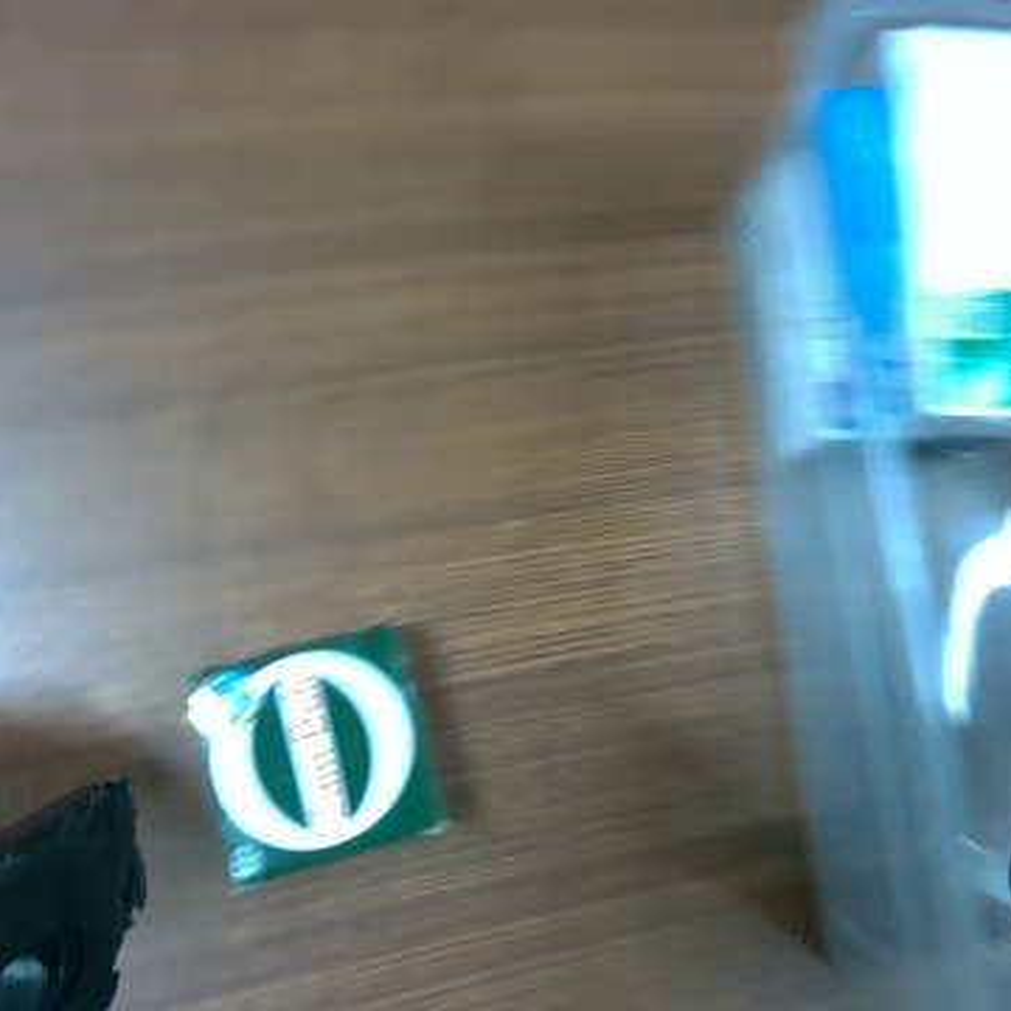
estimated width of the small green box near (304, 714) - 0.062 m
